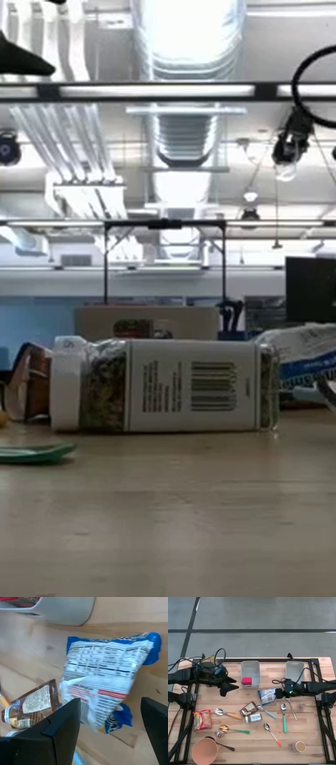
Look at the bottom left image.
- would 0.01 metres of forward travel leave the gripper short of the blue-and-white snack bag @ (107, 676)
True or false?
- True.
